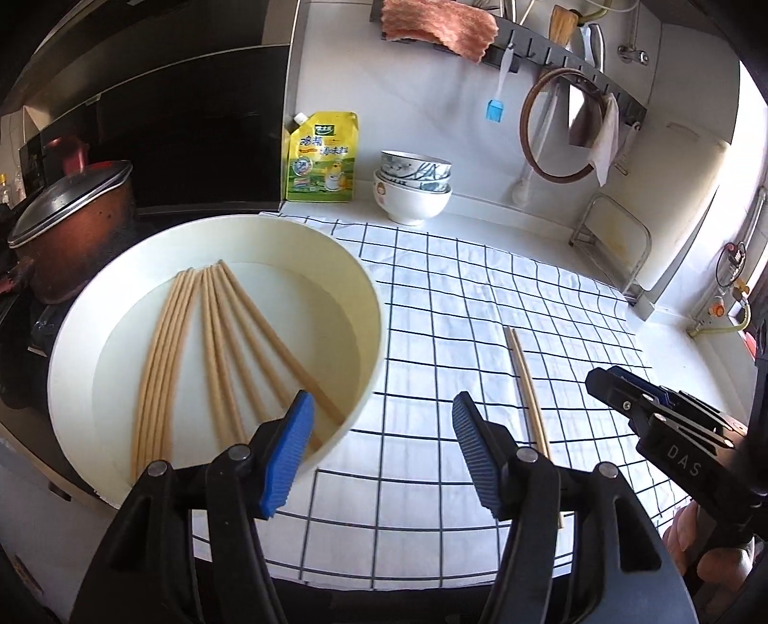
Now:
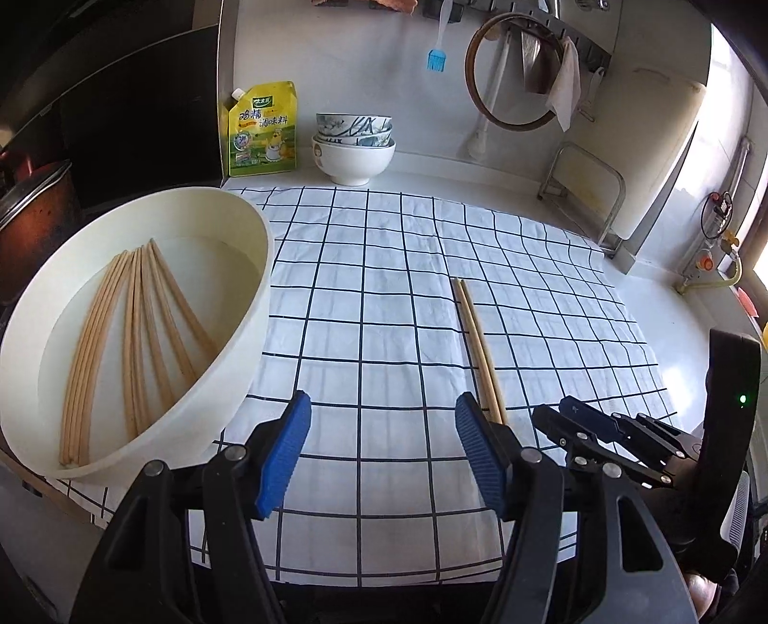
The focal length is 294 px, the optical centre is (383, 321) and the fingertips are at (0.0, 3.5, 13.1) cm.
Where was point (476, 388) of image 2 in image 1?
[526, 425]
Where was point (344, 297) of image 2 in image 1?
[418, 340]
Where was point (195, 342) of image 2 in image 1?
[291, 374]
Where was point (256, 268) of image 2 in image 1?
[340, 307]
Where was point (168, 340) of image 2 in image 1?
[259, 366]
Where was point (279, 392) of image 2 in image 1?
[370, 426]
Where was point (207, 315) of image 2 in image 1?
[299, 348]
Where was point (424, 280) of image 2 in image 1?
[483, 327]
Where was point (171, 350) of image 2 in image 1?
[264, 378]
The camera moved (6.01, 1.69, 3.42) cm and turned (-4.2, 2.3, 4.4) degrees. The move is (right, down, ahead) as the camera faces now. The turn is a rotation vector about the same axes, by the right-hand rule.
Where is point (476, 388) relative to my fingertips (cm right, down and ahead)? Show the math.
Match in image 1: (526, 425)
Lens distortion: too large to triangulate
Depth by eye: about 22.4 cm
Right of the camera: about 7.5 cm
Down from the camera: about 5.4 cm
Offset = (right, down, depth) - fingertips = (7.5, 5.4, 22.4) - (0.0, 3.5, 13.1) = (7.5, 1.9, 9.3) cm
Is that point where the fingertips would close? no
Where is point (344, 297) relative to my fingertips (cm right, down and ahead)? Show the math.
Match in image 1: (418, 340)
Lens distortion: small
With the camera's turn undone = (418, 340) rotated by (4.2, -2.3, -4.4) degrees = (407, 316)
Disparity in x = 407 - 344 = 63 px
Pixels from centre = 407 - 383 = 24 px
Depth = (focal length * move right - pixels from centre * move ahead) / disparity = (294 * 6.01 - 24 * 3.42) / 63 = (1766.94 - 82.08) / 63 = 1684.86 / 63 = 26.7 cm
Right of the camera = (x - centre x) * depth / focal length = (344 - 383) * 26.7 / 294 = -3.5 cm
Down from the camera = (y - centre y) * depth / focal length = (297 - 321) * 26.7 / 294 = -2.2 cm
Offset = (right, down, depth) - fingertips = (-3.5, -2.2, 26.7) - (0.0, 3.5, 13.1) = (-3.5, -5.7, 13.6) cm
Is that point where the fingertips would close? no
